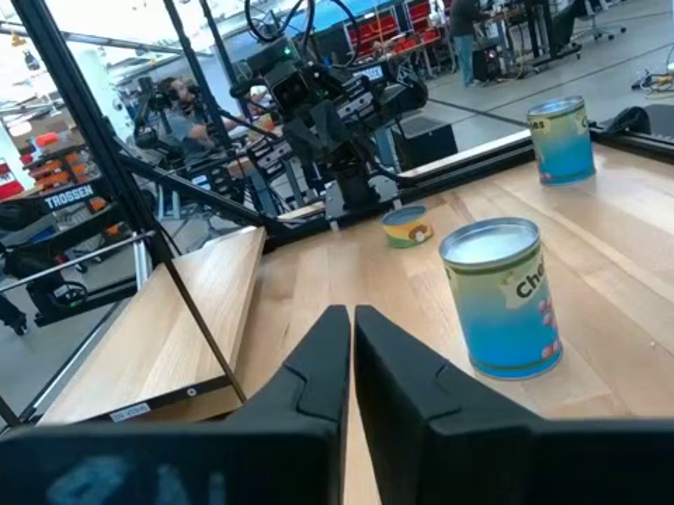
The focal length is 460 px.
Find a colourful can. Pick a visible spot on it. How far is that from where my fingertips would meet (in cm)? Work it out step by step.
Where the fingertips would meet: pixel (358, 325), depth ≈ 10.9 cm
Colourful can: pixel (406, 229), depth ≈ 58.0 cm
Ahead = object depth − fingertip depth = 58.0 − 10.9 = 47.1 cm
Right of the fingertips ≈ 10.7 cm
Down from the fingertips ≈ -4.3 cm
Total distance = √(ahead² + right² + down²) = √(47.1² + 10.7² + (-4.3)²) = 48.5 cm
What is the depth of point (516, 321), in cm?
30.3
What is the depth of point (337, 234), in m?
0.72
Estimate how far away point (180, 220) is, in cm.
86.1
